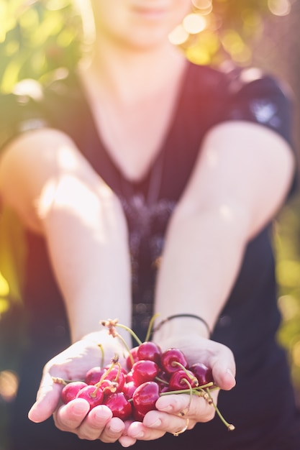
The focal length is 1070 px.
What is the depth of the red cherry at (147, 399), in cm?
88.7
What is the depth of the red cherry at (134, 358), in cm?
96.3
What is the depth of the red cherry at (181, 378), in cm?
89.9
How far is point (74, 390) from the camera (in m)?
0.894
